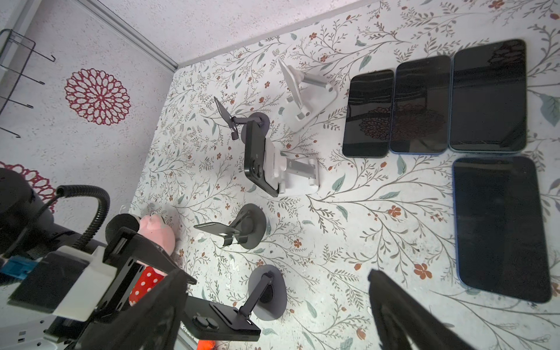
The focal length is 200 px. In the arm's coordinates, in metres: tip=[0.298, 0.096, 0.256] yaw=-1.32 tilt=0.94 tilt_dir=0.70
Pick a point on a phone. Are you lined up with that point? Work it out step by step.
Phone: at (488, 92)
Going straight down, the gripper lands at: (361, 256)
Error right in the picture ≈ 0.189 m
Error up in the picture ≈ 0.191 m
Picture right, in the arm's axes = (cos(yaw), sin(yaw)) = (cos(-1.32), sin(-1.32)) = (0.248, -0.969)
Picture up, in the arm's axes = (-sin(yaw), cos(yaw)) = (0.969, 0.248)
Move = error right · picture right + error up · picture up = 0.189 · (0.248, -0.969) + 0.191 · (0.969, 0.248) = (0.232, -0.136) m
Goal = tip + move = (0.298, 0.096) + (0.232, -0.136) = (0.530, -0.040) m
Length of the move = √(0.232² + (-0.136)²) = 0.269 m
Lined up (within 0.02 m)? 0.269 ≥ 0.02, so no
